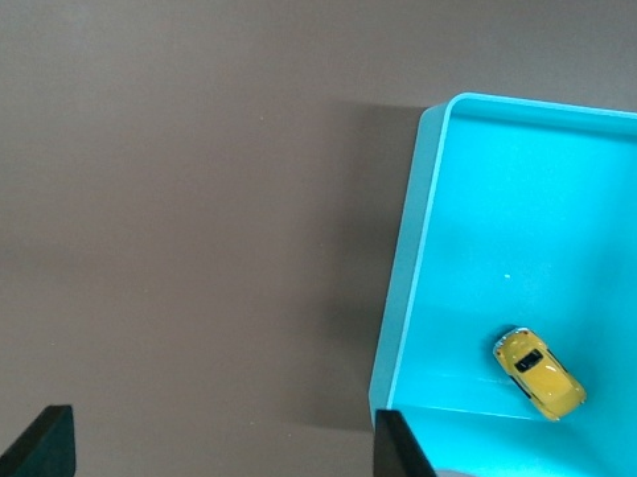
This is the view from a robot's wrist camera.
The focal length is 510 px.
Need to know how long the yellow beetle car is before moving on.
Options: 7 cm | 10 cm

10 cm

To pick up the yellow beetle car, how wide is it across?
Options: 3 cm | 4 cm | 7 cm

4 cm

